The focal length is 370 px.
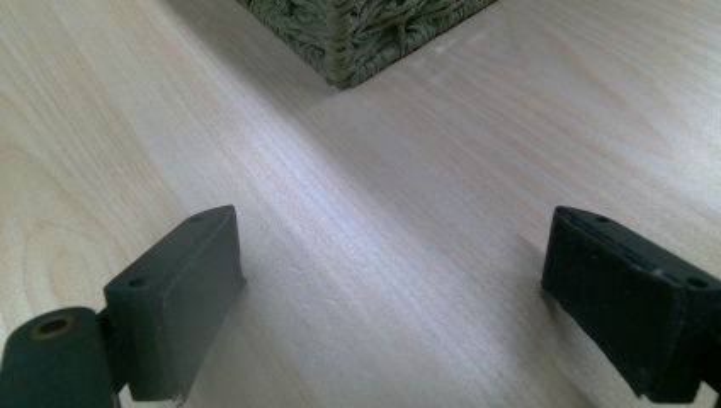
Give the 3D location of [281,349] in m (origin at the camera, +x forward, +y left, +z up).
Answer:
(0.117, 0.025, -0.046)

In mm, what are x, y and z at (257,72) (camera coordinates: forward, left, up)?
(179, 50, 64)

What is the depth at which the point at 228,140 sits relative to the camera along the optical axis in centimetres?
15.9

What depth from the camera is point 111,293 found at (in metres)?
0.06

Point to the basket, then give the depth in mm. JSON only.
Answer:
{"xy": [374, 33], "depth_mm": 162}

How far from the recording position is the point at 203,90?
0.571 feet

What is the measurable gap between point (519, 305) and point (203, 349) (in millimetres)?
96

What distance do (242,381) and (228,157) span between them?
8.7 cm

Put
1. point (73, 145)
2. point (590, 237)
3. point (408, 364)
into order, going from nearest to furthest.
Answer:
point (590, 237) < point (408, 364) < point (73, 145)

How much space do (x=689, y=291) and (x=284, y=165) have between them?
12.8cm

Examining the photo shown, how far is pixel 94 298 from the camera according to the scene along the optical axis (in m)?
0.13

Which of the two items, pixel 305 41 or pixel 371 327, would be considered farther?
pixel 305 41

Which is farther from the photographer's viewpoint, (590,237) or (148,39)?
(148,39)

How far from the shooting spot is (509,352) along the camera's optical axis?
115mm

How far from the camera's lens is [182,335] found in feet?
0.23

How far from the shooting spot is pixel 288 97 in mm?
170

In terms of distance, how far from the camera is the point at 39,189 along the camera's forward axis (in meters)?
0.15

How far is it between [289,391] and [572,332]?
90 millimetres
